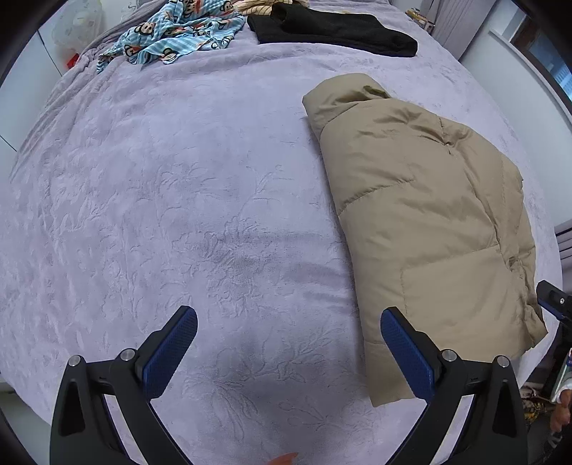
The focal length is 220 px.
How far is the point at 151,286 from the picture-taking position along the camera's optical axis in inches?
8.73

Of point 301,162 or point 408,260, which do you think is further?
point 301,162

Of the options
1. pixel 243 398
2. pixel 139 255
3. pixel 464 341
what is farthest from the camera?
pixel 139 255

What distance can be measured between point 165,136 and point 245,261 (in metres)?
0.246

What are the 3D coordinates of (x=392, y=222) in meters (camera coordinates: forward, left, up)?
(0.174, -0.090, 0.019)

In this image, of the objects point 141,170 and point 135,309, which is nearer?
point 135,309

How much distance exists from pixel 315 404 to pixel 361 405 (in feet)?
0.186

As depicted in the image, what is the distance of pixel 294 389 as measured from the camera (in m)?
0.202

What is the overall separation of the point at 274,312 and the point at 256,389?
91 millimetres

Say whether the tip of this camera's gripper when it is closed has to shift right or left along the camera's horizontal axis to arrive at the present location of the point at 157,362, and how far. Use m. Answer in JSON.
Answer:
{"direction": "left", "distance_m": 0.049}

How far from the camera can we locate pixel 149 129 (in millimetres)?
283

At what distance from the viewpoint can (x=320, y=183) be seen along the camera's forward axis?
10.35 inches

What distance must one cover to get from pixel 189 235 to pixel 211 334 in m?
0.116

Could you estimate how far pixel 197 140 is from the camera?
0.918 feet

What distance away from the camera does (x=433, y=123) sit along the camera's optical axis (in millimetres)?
185

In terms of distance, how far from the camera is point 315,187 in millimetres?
261

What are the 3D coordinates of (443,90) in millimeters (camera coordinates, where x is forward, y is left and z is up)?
(373, -429, 424)

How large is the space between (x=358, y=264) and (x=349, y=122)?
0.150m

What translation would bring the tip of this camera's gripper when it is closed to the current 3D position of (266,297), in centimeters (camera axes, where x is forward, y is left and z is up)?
(9.7, 2.2, -2.1)

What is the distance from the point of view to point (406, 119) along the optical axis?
190mm

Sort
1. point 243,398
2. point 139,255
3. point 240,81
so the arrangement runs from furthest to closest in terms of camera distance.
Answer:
point 240,81
point 139,255
point 243,398

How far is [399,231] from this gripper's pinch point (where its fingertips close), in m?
0.114

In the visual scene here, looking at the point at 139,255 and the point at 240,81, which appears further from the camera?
the point at 240,81

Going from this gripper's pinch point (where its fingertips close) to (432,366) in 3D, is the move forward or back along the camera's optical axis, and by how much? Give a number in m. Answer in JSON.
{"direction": "back", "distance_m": 0.074}

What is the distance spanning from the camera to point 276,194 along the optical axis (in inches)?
10.10

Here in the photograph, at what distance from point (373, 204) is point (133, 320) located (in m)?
0.296

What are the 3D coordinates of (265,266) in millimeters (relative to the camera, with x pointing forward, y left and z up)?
(237, 24, -23)
